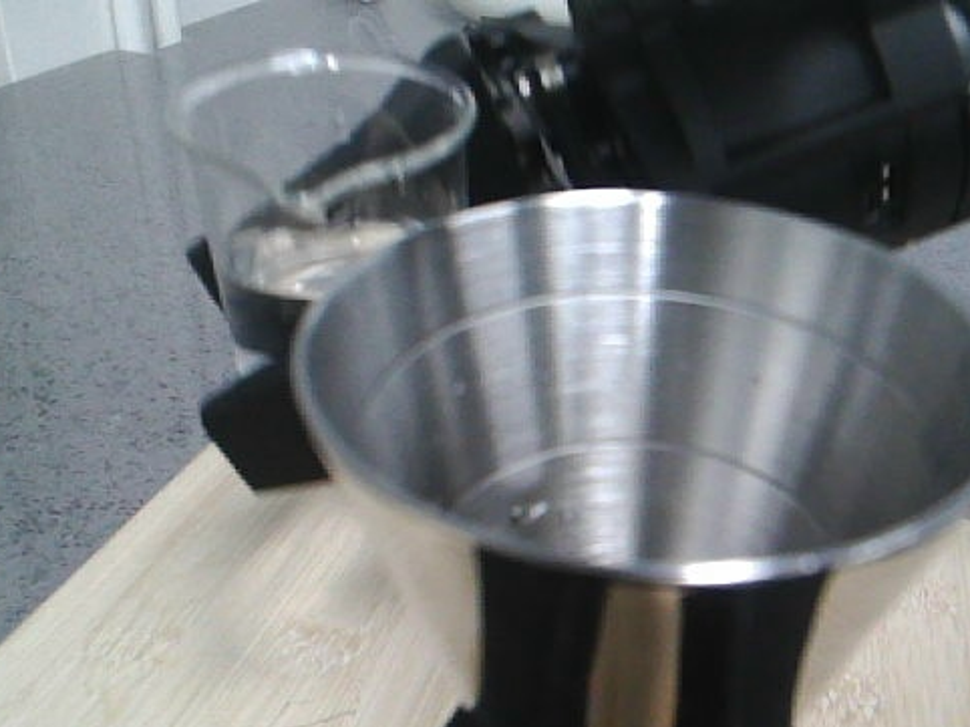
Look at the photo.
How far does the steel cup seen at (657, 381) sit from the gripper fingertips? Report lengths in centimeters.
4.7 cm

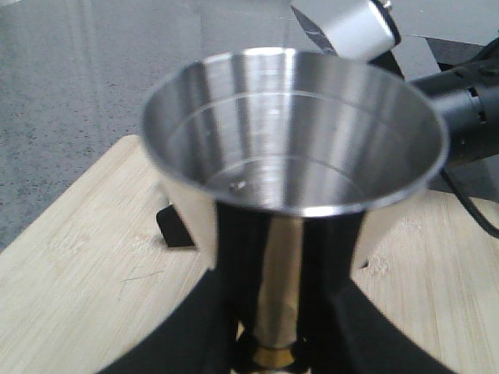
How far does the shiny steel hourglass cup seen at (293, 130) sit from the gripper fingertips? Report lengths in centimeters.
4.7 cm

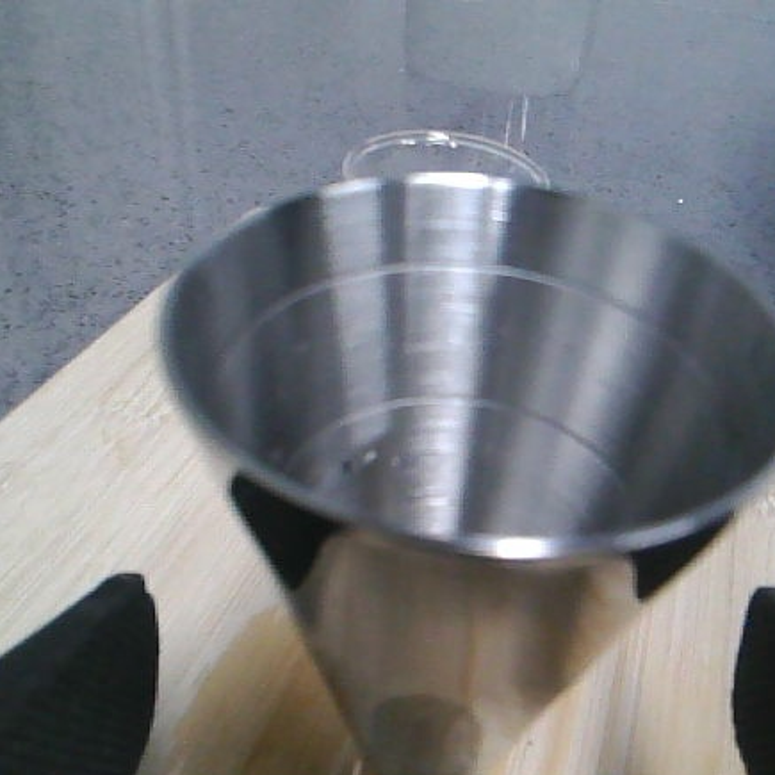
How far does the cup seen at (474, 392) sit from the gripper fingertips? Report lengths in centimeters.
3.7 cm

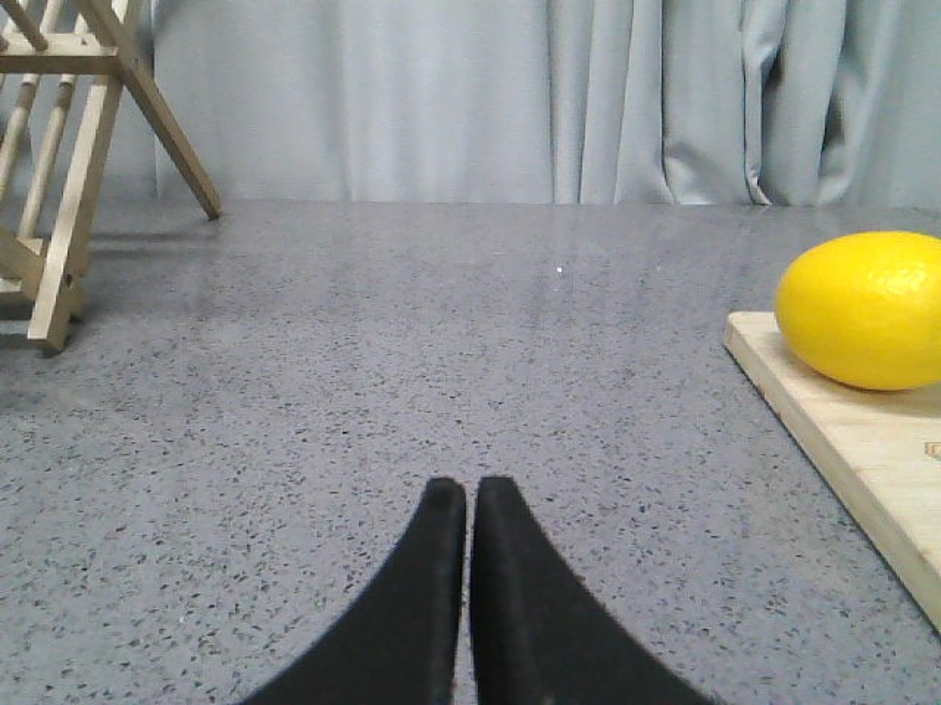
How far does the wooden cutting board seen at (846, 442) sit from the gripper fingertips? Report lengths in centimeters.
20.9 cm

